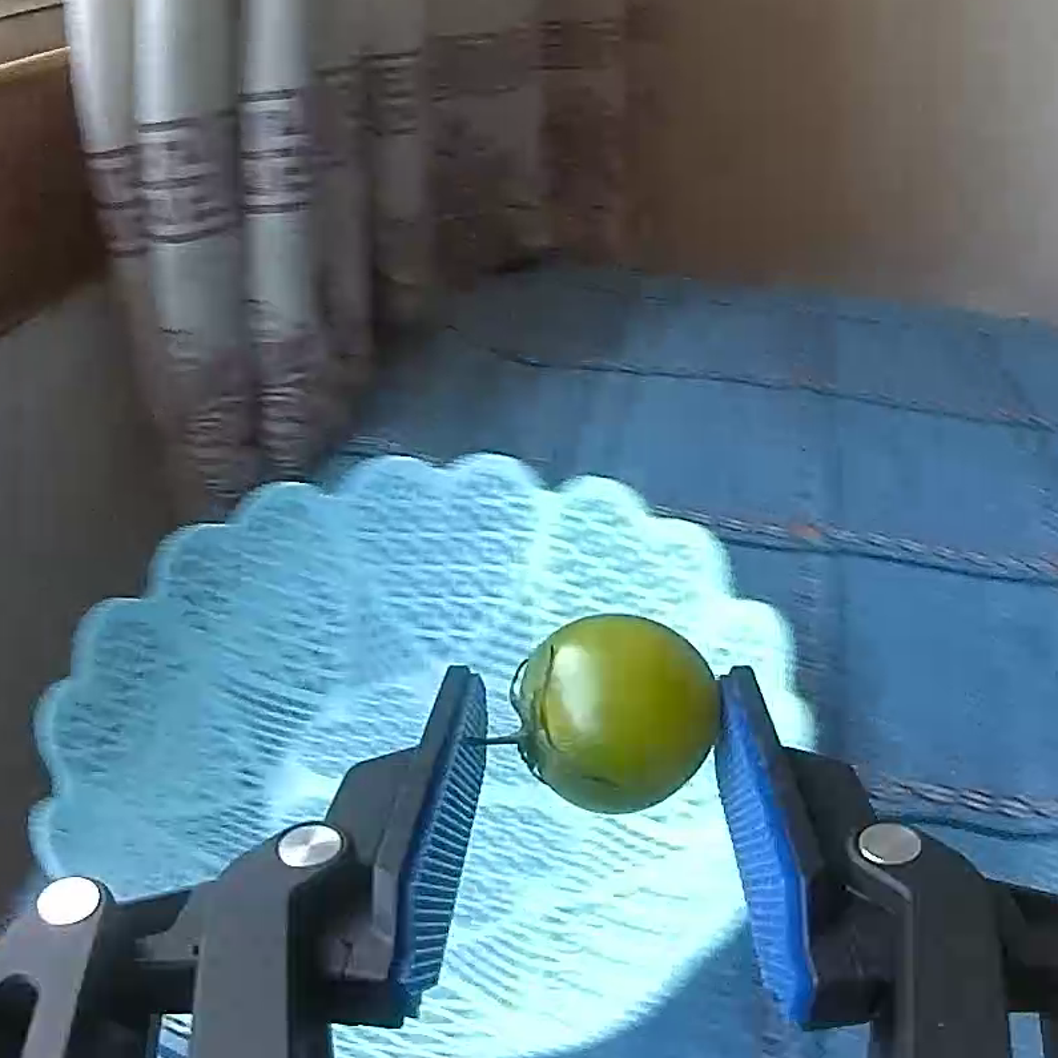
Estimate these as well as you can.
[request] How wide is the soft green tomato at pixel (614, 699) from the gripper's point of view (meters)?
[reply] 0.029
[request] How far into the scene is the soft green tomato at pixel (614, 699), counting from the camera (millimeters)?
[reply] 111
